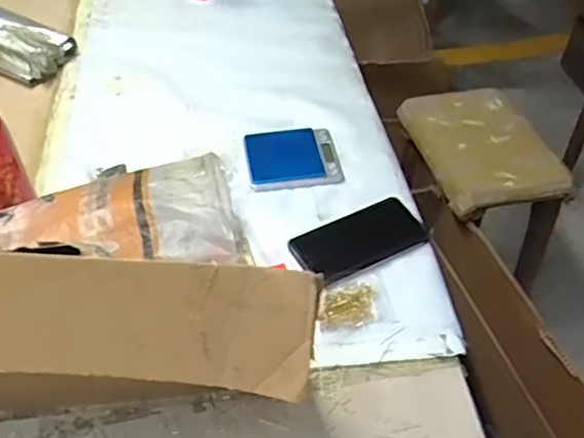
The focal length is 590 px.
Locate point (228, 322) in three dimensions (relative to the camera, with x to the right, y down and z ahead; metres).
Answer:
(-0.042, 0.068, 0.389)

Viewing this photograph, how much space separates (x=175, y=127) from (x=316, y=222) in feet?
0.938

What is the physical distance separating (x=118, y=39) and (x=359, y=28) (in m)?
1.022

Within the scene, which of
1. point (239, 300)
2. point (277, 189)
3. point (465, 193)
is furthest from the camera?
point (465, 193)

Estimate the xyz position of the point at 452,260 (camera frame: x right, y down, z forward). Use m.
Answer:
(0.333, 0.086, 1.247)

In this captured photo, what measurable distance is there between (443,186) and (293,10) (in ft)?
1.485

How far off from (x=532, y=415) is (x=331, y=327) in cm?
64.7

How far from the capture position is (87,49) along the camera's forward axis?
1.040 metres

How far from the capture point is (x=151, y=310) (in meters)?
0.394

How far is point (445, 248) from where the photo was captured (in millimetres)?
1256

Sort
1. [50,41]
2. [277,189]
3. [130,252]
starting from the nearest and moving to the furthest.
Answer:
[130,252]
[277,189]
[50,41]

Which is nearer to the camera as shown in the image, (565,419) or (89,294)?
(89,294)

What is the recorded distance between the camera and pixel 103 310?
0.394 meters

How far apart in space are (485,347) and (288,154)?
633 mm

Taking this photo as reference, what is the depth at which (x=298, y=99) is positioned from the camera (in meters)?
0.931

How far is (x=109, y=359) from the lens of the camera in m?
0.406

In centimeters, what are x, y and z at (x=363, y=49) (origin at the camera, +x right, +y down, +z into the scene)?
(23.0, -54.4, 191.8)

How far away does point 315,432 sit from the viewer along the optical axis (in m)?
0.579

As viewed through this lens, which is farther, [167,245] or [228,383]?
[167,245]

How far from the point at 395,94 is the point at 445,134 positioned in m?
0.303

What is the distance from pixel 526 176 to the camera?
1157 millimetres

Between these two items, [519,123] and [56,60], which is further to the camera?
[519,123]

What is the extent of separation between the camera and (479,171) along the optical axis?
1.190 meters
